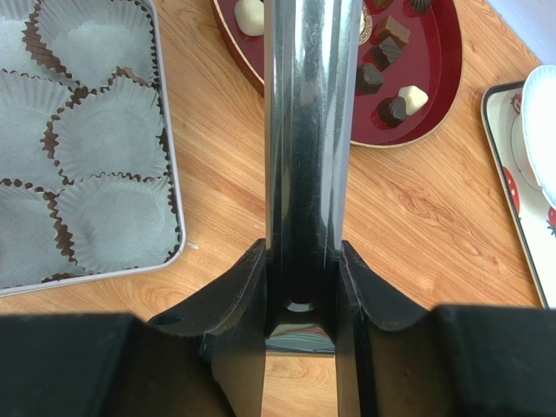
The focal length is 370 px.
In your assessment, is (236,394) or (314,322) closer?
(236,394)

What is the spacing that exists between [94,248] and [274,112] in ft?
0.583

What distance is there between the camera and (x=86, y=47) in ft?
0.812

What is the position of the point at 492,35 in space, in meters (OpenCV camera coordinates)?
(0.298, -0.241, 0.497)

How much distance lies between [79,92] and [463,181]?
1.279ft

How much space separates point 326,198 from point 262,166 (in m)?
0.219

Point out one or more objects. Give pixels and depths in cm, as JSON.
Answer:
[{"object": "metal tin", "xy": [179, 209], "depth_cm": 23.3}]

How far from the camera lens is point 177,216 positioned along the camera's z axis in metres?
0.239

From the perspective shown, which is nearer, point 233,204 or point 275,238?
point 275,238

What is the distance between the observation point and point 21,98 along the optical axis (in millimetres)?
226

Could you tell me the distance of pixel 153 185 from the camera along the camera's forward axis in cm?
24.9

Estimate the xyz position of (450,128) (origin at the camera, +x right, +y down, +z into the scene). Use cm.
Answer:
(20.6, -9.4, 43.0)

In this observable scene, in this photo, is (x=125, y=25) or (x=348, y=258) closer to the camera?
(x=348, y=258)

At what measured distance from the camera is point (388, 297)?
86 mm

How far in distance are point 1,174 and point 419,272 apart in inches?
13.74

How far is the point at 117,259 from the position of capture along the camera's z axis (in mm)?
236

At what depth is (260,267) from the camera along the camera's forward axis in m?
0.114

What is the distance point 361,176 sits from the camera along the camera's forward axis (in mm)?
363
